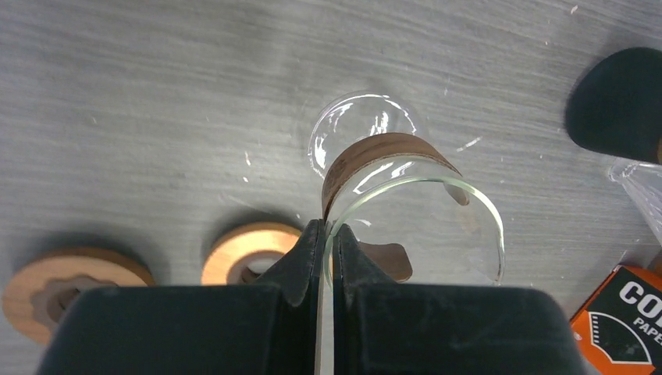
Depth to pixel [387, 28], please. Give it in centimeters. Tell me briefly.
Answer:
23.1 cm from the camera.
At what distance from the camera does pixel [544, 145] appear (centimeters)? Tell me briefly.
Answer:
It's 31.1 cm away.
Looking at this photo, is pixel [55, 103] or pixel [280, 223] farther from where the picture was taken? Tell me briefly.
Answer:
Pixel [280, 223] is more distant.
Say how far pixel [387, 28] is from pixel [71, 147]. Give it in centimeters. Tell me briefly.
Answer:
It comes to 22.8 cm.
